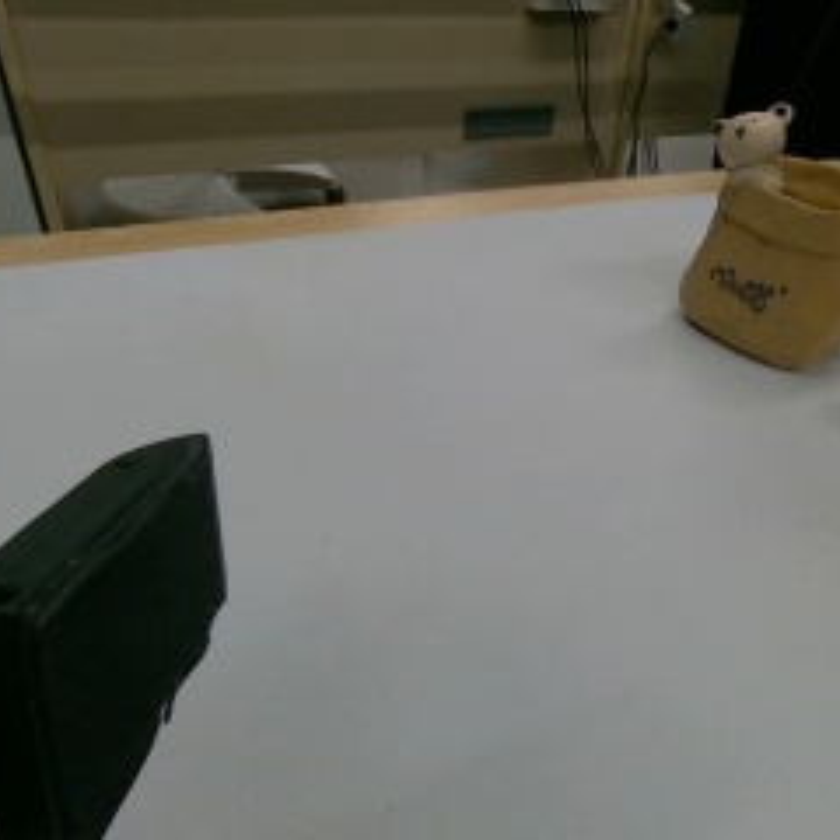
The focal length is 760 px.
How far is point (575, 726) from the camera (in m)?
0.195
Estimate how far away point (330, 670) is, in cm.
20.4
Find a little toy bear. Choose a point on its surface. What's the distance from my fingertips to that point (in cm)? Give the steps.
Where the fingertips would meet: pixel (539, 463), depth ~ 11.2 cm
Little toy bear: pixel (750, 131), depth ~ 32.1 cm
Forward = object depth - fingertip depth = 32.1 - 11.2 = 20.9 cm
Right of the fingertips ~ 11.0 cm
Down from the fingertips ~ -12.9 cm
Straight-line distance = sqrt(forward**2 + right**2 + down**2) = sqrt(20.9**2 + 11.0**2 + (-12.9)**2) = 26.9 cm
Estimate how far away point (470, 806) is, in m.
0.176
